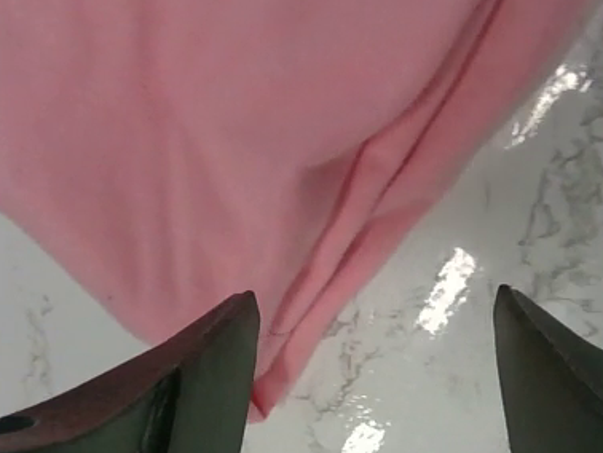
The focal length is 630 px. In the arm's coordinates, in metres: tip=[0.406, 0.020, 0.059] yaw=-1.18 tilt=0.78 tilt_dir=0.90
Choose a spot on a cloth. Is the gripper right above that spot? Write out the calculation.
Cloth: at (214, 64)
Where the gripper would land: (439, 262)
Gap right in the picture ≈ -0.061 m
Gap up in the picture ≈ 0.059 m
Picture right, in the arm's axes = (cos(yaw), sin(yaw)) = (cos(-1.18), sin(-1.18)) = (0.381, -0.925)
Picture up, in the arm's axes = (-sin(yaw), cos(yaw)) = (0.925, 0.381)
Move = gap right * picture right + gap up * picture up = -0.061 * (0.381, -0.925) + 0.059 * (0.925, 0.381) = (0.031, 0.079) m
New position = tip + move = (0.406, 0.020) + (0.031, 0.079) = (0.437, 0.099) m
Distance to move = sqrt(0.031^2 + 0.079^2) = 0.085 m
Lined up (within 0.02 m)? 0.085 >= 0.02, so no
